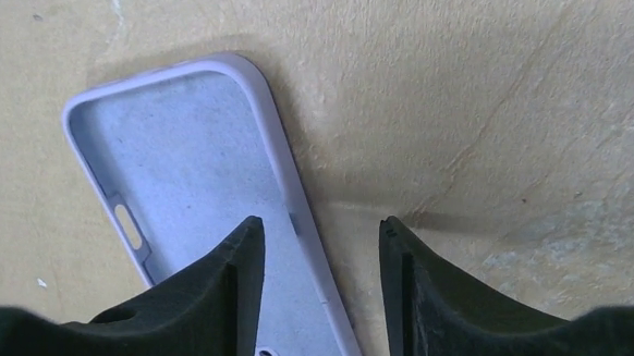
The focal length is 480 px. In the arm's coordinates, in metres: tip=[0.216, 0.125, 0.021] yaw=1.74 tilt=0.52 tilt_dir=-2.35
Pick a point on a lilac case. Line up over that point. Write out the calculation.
Lilac case: at (174, 131)
Spot straight below the gripper: (333, 206)
Gap right in the picture ≈ -0.054 m
Gap up in the picture ≈ 0.022 m
Picture right, in the arm's axes = (cos(yaw), sin(yaw)) = (cos(1.74), sin(1.74)) = (-0.168, 0.986)
Picture up, in the arm's axes = (-sin(yaw), cos(yaw)) = (-0.986, -0.168)
Move = gap right × picture right + gap up × picture up = -0.054 × (-0.168, 0.986) + 0.022 × (-0.986, -0.168) = (-0.013, -0.057) m
Target = tip + move = (0.216, 0.125) + (-0.013, -0.057) = (0.203, 0.068) m
Distance to move = √((-0.013)² + (-0.057)²) = 0.058 m
Lined up before the move (within 0.02 m)? 0.058 ≥ 0.02, so no
